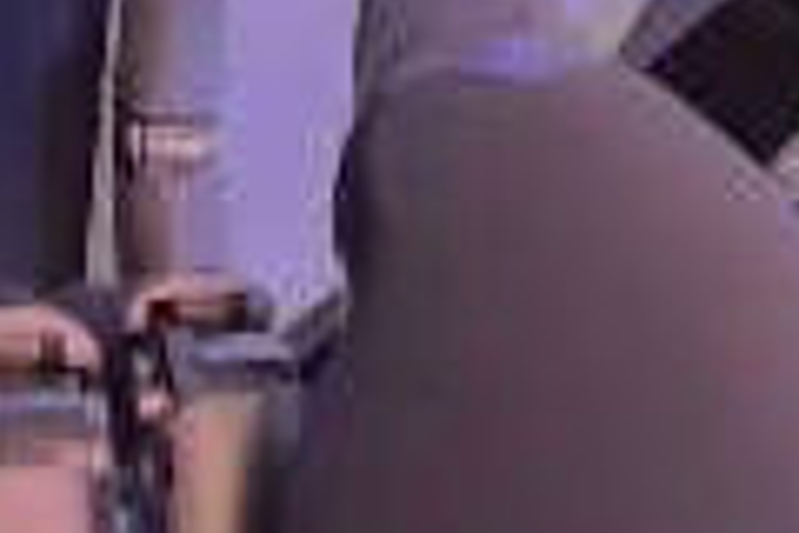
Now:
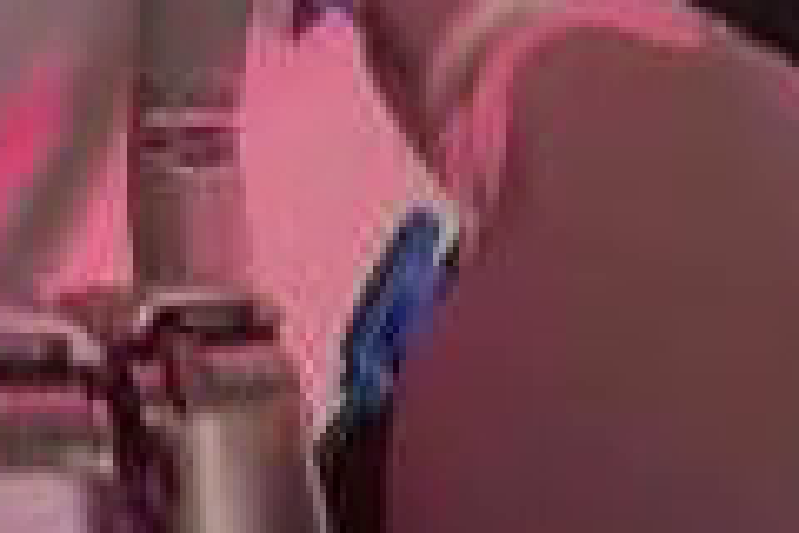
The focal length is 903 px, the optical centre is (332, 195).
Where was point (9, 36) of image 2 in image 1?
out of view
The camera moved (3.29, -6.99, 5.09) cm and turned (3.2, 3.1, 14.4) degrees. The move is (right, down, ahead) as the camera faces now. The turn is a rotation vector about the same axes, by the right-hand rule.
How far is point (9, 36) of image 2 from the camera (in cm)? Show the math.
Match in image 1: out of view, so can't triangulate
Depth ~ 10.8 cm
